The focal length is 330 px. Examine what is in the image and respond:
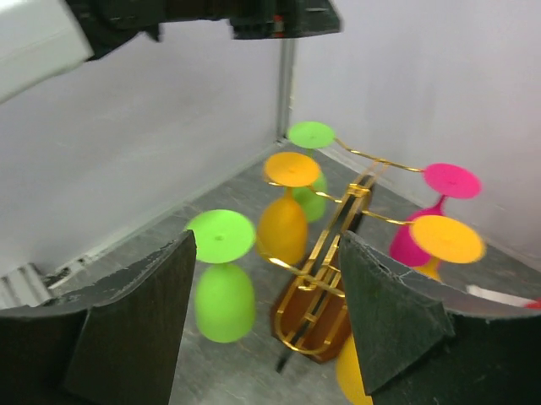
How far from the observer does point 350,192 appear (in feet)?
1.260

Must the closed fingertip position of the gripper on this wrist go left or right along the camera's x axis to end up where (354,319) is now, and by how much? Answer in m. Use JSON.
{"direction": "right", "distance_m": 0.034}

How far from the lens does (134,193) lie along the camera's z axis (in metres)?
0.747

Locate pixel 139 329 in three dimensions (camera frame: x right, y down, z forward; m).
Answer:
(-0.034, 0.033, 0.085)

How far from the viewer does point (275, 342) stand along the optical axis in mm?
550

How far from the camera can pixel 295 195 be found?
53.5 centimetres

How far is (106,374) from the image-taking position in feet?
0.227

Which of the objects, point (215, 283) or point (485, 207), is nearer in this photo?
point (215, 283)

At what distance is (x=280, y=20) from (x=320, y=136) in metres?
0.217

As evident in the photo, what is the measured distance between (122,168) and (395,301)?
2.308 ft

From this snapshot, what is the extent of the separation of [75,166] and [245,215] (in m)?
0.352

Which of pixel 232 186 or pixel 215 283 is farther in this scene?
pixel 232 186

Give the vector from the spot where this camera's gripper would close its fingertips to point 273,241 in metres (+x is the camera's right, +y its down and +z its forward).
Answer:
(0.007, 0.042, 0.356)

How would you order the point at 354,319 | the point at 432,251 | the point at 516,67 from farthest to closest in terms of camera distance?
the point at 516,67 → the point at 432,251 → the point at 354,319

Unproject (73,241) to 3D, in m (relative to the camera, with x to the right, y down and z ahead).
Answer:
(-0.417, 0.081, 0.692)

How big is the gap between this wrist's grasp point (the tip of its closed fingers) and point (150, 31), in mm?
222

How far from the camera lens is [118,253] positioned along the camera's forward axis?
67.1cm

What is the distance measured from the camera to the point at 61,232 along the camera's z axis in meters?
0.660

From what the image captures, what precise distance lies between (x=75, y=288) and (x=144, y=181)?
0.263m

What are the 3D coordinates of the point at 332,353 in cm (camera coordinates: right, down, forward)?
(10.1, 24.3, 53.2)

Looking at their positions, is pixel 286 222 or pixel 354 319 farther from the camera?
pixel 286 222

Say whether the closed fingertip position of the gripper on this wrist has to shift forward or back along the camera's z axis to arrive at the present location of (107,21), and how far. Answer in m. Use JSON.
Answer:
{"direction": "forward", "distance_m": 0.086}

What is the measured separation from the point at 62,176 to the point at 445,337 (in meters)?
0.692

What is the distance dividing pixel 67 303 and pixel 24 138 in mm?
592

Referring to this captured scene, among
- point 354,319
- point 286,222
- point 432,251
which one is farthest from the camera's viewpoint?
point 286,222

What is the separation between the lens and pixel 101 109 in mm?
597

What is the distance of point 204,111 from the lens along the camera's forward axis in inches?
30.55
